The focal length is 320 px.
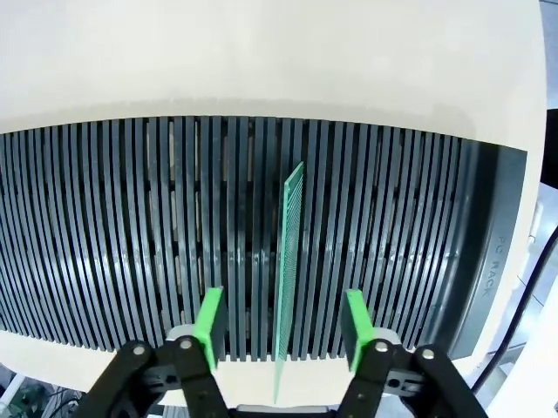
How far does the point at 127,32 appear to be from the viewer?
0.17m

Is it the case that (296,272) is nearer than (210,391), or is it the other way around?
(210,391)

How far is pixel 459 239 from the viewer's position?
0.21m

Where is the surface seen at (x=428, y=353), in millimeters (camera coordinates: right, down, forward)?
(57, 52, 102)

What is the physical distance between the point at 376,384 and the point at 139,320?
18.0 cm

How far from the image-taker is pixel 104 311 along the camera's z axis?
0.20 m

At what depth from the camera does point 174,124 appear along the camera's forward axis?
0.558 ft

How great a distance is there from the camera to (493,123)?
0.21 metres

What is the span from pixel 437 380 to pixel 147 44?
238 mm

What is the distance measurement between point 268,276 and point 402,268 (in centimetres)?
9.7

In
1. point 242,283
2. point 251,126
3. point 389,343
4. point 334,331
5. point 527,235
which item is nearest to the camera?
point 389,343

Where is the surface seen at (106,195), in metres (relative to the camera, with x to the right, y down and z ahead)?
(-0.109, -0.014, 0.177)

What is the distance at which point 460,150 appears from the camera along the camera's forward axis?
0.19 metres

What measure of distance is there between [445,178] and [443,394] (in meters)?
0.15

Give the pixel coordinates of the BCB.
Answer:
(290,260)

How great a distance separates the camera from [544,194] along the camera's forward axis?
3.883ft

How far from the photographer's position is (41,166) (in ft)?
0.55

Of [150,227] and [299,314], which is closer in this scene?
[150,227]
